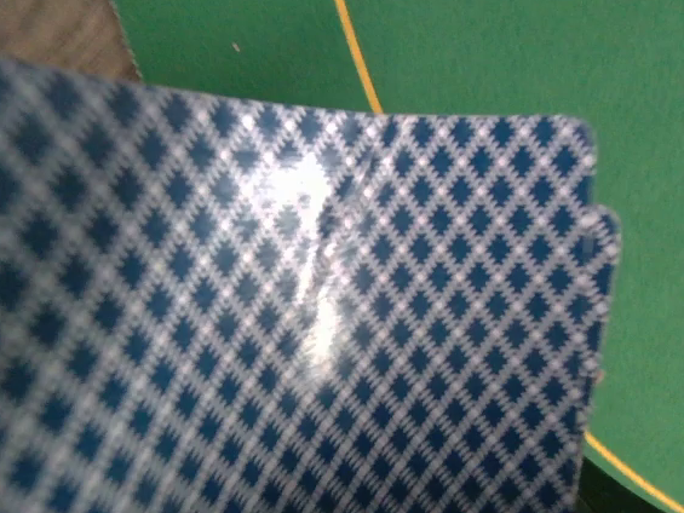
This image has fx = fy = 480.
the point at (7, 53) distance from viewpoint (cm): 8
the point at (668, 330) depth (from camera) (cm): 10
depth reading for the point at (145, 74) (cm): 8
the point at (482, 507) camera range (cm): 6
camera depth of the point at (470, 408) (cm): 6
